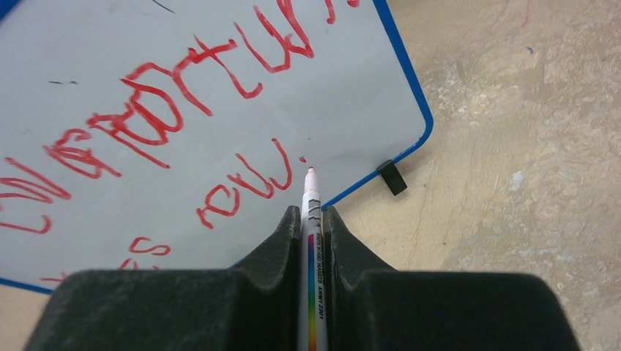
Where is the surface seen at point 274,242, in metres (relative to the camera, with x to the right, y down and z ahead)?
(-0.013, 0.020, 0.101)

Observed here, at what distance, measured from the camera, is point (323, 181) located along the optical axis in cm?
23.8

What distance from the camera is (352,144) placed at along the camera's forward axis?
0.221 metres

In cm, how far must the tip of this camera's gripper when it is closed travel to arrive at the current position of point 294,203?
9.7

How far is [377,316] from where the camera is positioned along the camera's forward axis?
0.036 metres

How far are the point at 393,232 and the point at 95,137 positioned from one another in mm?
212

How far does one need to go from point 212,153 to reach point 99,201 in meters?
0.074

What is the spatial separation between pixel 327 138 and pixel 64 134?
0.472ft

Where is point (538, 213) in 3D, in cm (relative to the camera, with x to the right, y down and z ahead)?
(16.2, 2.4, 22.9)

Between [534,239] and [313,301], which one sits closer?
[313,301]

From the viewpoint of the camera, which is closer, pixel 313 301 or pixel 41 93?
pixel 313 301

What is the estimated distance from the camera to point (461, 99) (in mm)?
261

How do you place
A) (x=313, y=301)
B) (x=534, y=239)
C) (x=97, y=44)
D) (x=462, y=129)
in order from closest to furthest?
(x=313, y=301) → (x=97, y=44) → (x=534, y=239) → (x=462, y=129)

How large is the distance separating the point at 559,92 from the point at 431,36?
0.363 feet

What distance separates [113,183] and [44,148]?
3.7 centimetres

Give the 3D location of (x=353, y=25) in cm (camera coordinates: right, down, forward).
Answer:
(1.9, -8.0, 16.4)

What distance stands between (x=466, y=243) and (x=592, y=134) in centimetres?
11.9

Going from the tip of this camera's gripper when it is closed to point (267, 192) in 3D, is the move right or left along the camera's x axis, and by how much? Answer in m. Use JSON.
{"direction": "left", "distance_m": 0.033}

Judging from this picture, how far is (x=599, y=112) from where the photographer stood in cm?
22.8

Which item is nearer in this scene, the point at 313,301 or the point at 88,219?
the point at 313,301

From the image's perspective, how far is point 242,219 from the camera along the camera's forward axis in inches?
9.40

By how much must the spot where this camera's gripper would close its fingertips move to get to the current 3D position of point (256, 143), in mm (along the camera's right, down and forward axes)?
(-35, -49, 49)

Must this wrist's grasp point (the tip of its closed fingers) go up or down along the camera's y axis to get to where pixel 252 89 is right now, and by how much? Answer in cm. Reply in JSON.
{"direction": "up", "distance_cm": 7.5}

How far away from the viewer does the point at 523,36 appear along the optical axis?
254mm

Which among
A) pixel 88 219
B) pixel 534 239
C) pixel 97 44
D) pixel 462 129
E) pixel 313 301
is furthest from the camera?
pixel 462 129

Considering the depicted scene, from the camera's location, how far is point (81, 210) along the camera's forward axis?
0.191 m

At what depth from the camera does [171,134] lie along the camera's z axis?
0.176 metres
